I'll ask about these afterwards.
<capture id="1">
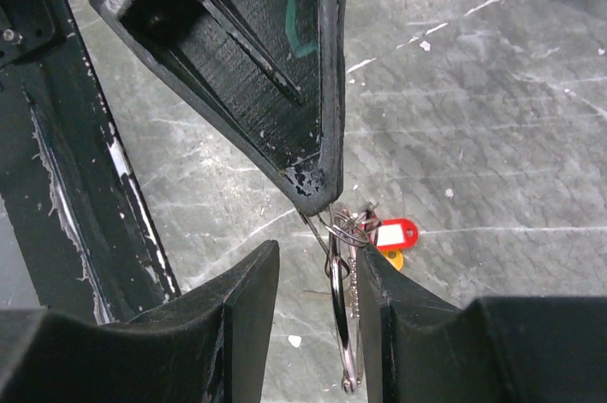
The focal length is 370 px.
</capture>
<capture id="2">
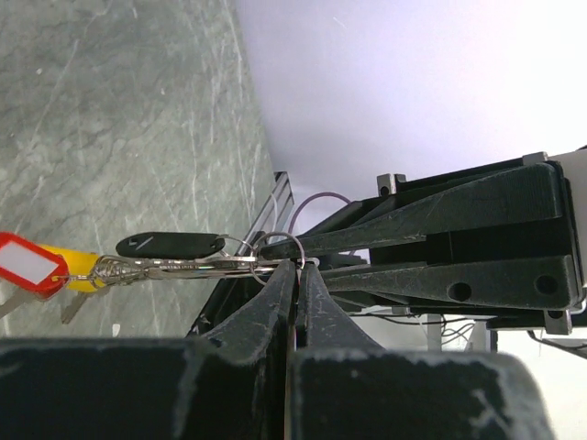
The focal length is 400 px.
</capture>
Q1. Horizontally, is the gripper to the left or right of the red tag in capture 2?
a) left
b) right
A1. b

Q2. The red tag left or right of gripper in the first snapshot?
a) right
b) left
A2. a

